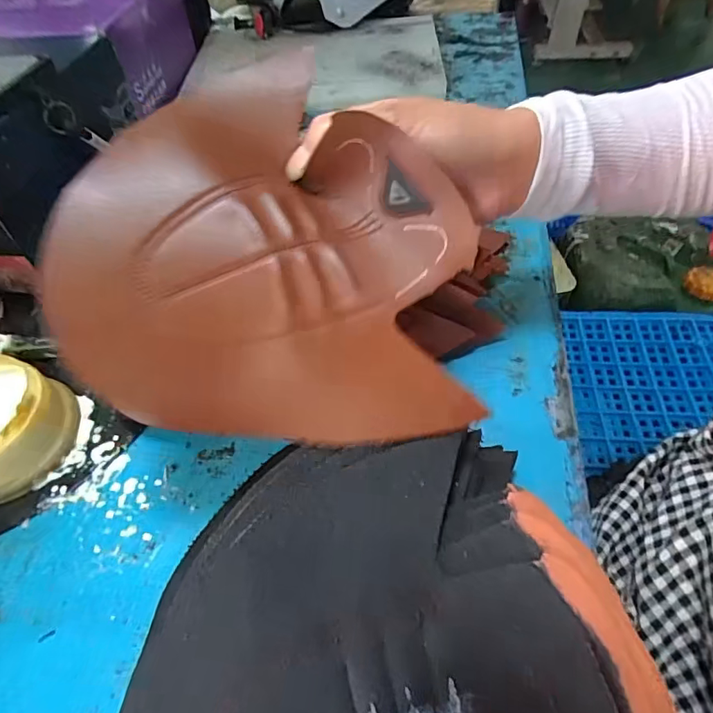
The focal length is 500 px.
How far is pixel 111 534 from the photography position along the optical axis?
0.271 metres

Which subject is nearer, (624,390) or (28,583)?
(28,583)

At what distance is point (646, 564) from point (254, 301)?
0.263 meters

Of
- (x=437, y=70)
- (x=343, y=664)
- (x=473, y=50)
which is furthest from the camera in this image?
(x=473, y=50)

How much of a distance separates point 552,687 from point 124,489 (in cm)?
23.4

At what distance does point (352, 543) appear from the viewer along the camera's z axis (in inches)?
7.87

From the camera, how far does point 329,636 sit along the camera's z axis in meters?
0.183

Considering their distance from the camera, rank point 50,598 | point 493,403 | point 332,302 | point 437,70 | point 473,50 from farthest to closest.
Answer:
point 473,50, point 437,70, point 493,403, point 50,598, point 332,302

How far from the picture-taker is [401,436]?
0.225 meters

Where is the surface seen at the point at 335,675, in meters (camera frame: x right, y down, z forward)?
(-0.007, 0.113, 0.177)

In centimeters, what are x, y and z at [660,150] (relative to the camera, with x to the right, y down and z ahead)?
(16.3, -11.0, 26.7)

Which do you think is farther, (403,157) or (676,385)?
(676,385)

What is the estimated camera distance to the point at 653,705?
0.166 m

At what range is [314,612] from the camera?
18.6 cm

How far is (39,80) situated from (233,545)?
1.210ft

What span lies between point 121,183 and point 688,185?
30.4 centimetres

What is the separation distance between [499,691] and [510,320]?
235 mm

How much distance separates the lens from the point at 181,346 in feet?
0.712

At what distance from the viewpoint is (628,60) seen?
195.4cm

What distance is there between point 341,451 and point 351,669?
0.269 feet

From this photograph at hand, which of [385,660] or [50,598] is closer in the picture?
[385,660]

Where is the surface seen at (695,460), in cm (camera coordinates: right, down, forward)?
(21.1, 6.5, 31.1)

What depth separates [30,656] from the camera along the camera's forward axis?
9.23 inches
